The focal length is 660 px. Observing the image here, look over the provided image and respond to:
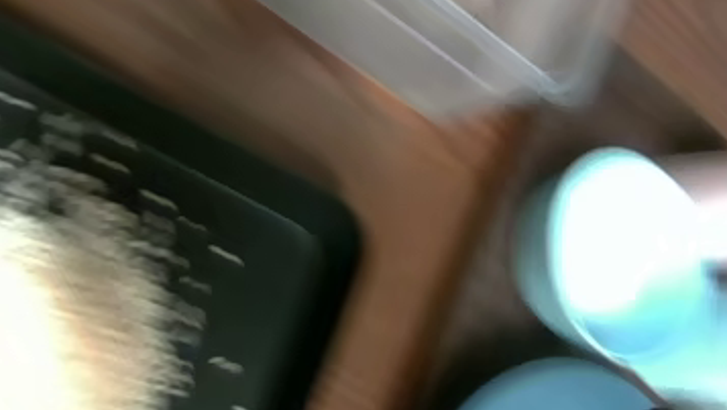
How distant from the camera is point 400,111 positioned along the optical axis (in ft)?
1.258

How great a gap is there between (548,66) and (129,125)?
0.203 m

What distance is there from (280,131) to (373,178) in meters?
0.059

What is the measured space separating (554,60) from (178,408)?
0.245 m

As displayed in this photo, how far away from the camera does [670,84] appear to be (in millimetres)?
500

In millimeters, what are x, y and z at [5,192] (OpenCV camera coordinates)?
(-155, -5, 274)

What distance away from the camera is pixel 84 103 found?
0.293 meters

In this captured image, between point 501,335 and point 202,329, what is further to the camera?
point 501,335

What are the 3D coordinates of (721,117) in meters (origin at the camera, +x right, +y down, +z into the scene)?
(0.271, -0.066, 0.522)

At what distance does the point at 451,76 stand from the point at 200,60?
0.126 meters

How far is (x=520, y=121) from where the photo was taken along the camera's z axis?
1.381 feet

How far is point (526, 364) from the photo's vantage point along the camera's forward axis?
15.69 inches

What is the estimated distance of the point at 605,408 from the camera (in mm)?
382

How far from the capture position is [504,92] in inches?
12.87

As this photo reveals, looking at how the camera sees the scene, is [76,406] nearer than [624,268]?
Yes

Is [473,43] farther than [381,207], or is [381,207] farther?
[381,207]

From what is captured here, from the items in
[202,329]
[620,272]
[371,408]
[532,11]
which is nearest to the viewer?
[202,329]

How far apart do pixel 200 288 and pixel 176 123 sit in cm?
7.9

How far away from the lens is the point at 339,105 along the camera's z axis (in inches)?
14.35

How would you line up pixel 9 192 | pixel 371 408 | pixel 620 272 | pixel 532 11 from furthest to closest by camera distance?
1. pixel 620 272
2. pixel 532 11
3. pixel 371 408
4. pixel 9 192

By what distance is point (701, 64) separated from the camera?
1.704ft

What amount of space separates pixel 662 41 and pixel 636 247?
174 mm

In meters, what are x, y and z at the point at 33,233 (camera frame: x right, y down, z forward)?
(-0.144, 0.012, 0.278)
